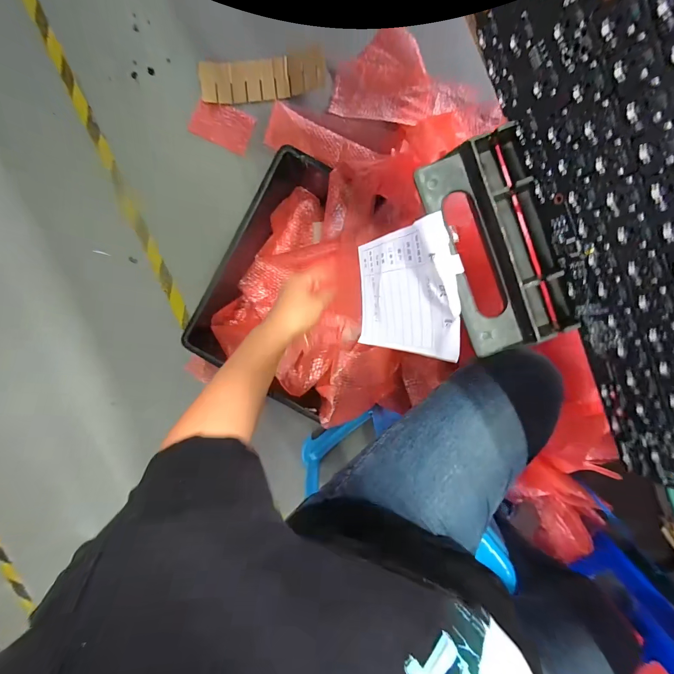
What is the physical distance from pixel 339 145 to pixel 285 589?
100.8 cm

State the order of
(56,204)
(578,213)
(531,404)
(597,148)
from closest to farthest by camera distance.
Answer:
1. (597,148)
2. (578,213)
3. (531,404)
4. (56,204)

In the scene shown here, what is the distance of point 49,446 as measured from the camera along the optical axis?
4.222ft

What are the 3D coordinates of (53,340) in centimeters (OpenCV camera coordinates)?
(-108.8, 1.4, 120.6)

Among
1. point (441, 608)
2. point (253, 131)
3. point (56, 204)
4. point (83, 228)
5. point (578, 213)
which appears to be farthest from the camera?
point (83, 228)

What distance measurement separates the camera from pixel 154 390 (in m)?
1.479

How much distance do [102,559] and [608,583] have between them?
48.19 inches

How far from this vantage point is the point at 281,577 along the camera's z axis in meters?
0.208

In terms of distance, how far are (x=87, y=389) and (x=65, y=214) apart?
0.691 m

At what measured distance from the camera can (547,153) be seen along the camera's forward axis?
186 mm

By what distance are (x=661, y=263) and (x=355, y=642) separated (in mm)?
263

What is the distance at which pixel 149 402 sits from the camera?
4.819 feet

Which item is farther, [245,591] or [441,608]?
[441,608]

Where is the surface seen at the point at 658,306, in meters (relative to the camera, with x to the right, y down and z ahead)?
(0.164, -0.016, 0.160)

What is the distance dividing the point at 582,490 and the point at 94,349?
1704 millimetres

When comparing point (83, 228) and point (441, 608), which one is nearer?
point (441, 608)

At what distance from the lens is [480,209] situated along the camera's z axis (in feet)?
0.688

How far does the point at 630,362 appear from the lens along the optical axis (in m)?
0.184

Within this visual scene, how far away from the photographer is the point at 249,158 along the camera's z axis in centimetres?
94.5

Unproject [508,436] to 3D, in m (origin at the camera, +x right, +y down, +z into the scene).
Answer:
(0.222, 0.129, 0.406)

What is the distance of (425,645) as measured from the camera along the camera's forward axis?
194 millimetres

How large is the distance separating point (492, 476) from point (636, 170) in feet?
1.226

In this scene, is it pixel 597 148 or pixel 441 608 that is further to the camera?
pixel 441 608
